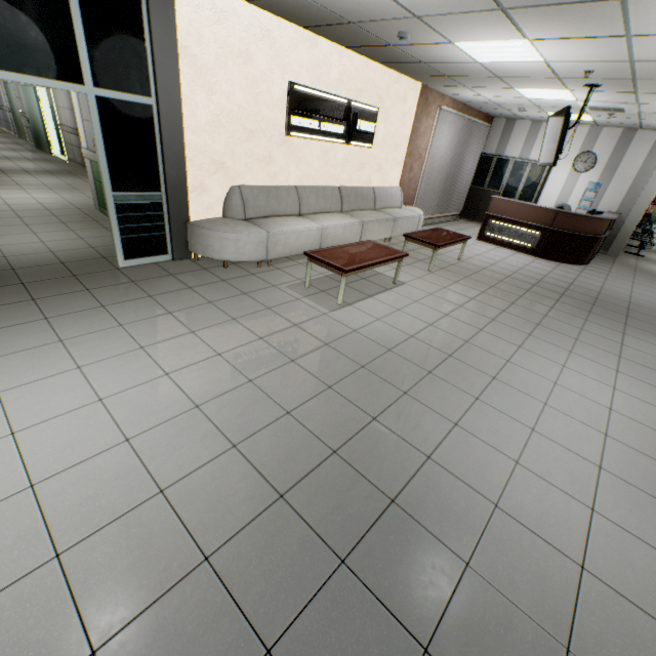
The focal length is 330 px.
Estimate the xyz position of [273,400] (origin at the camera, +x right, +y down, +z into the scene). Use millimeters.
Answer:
(-457, 602, 2730)

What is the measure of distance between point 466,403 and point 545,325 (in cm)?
274

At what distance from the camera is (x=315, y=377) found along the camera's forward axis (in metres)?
3.06

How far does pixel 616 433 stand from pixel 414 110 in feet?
25.6

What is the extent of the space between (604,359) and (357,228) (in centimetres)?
448

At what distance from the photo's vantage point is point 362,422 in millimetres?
2648

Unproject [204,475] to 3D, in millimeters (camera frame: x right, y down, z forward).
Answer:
(-781, 930, 2074)

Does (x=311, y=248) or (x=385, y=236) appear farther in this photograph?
(x=385, y=236)

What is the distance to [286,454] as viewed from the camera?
2.29 metres

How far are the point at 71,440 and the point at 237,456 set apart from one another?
1084mm

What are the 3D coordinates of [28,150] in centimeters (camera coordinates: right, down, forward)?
(-1129, -670, 1235)

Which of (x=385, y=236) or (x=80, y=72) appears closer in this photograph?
(x=80, y=72)

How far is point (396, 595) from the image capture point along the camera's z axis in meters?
1.66

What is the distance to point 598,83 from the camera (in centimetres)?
532

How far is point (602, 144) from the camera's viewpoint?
9.53m

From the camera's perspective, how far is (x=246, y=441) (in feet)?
7.68

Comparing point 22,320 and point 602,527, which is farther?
point 22,320

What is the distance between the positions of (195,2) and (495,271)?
653cm

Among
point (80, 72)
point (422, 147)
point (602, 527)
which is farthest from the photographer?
point (422, 147)

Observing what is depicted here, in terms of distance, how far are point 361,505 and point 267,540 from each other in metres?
0.60

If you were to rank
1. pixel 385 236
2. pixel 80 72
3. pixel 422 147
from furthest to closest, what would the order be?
pixel 422 147 → pixel 385 236 → pixel 80 72

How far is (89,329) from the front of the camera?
10.6ft

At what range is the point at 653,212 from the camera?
2166cm
